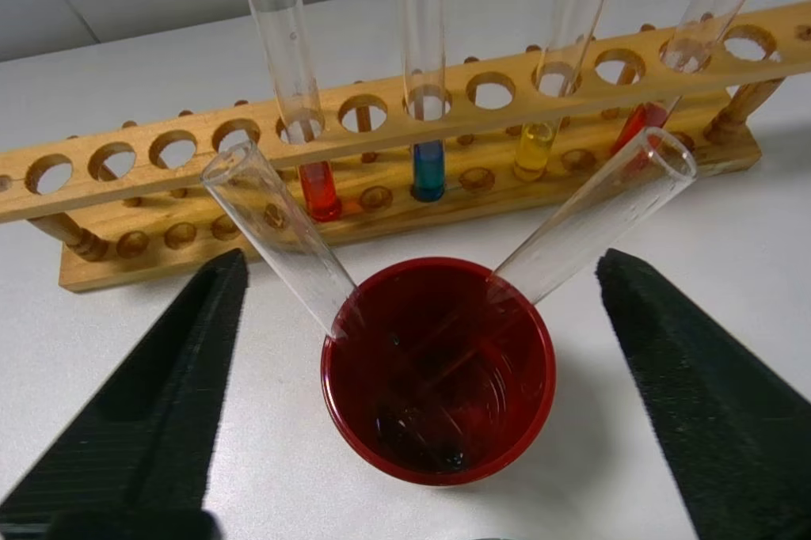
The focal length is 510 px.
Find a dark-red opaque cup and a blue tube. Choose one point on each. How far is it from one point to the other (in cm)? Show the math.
Dark-red opaque cup: pixel (438, 366), depth ≈ 25.1 cm
Blue tube: pixel (431, 187), depth ≈ 29.1 cm
Difference in the image plane ≈ 9.5 cm
Depth difference = 29.1 - 25.1 = 4.0 cm
Straight-line distance = √(difference in the image plane² + depth difference²) = √(9.5² + 4.0²) = 10.3 cm
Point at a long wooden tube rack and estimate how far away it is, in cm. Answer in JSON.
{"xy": [138, 224], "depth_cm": 31.1}
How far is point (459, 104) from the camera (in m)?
0.234
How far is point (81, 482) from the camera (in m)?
0.069
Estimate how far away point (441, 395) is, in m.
0.258
